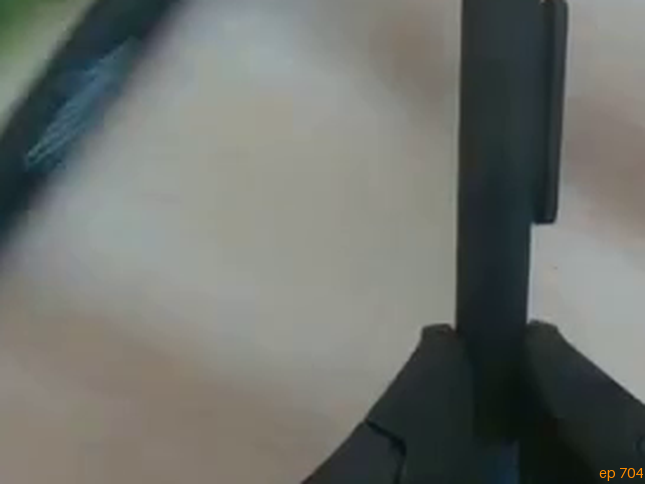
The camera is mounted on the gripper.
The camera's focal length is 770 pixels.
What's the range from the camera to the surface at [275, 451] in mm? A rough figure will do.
132 mm.
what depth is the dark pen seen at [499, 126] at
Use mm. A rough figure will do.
95 mm.
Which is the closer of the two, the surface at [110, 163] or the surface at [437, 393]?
The surface at [437, 393].
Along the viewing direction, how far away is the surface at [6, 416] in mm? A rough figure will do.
127 mm.
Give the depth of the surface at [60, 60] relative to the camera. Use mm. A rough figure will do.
120 mm.
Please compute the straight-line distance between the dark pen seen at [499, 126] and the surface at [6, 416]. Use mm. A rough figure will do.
89 mm.
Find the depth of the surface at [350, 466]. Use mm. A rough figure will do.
66 mm.
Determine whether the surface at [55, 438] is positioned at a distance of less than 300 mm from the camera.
Yes.
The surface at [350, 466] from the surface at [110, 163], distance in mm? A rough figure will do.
76 mm.
